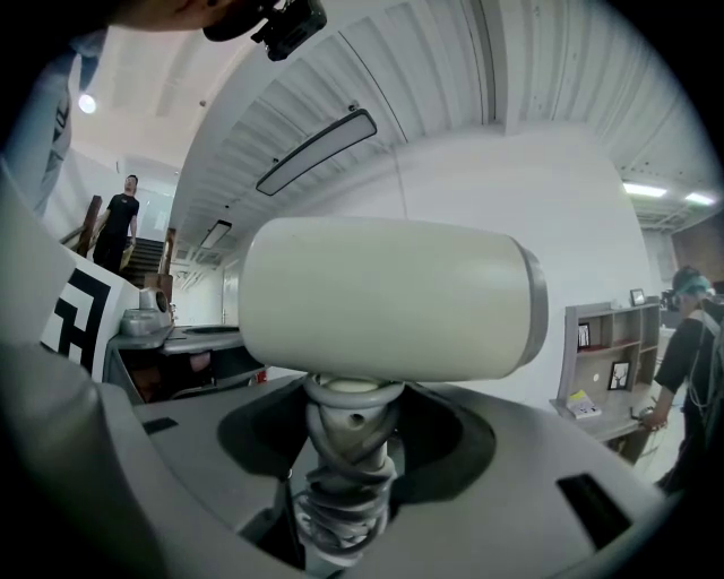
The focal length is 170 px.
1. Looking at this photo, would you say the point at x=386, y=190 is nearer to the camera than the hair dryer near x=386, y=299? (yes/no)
no
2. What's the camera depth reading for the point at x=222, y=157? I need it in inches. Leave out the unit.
45.0
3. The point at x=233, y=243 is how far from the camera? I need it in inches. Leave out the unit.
116.1
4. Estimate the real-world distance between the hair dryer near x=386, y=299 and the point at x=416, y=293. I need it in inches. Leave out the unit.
0.4
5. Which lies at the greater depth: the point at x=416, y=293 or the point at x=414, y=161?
point at x=414, y=161
